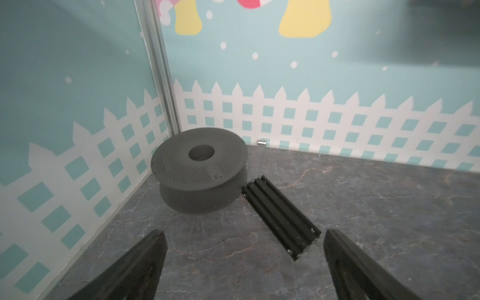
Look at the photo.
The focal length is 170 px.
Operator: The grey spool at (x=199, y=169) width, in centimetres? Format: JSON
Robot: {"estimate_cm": 16.6}
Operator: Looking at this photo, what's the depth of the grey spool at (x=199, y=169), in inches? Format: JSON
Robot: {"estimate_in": 12.4}
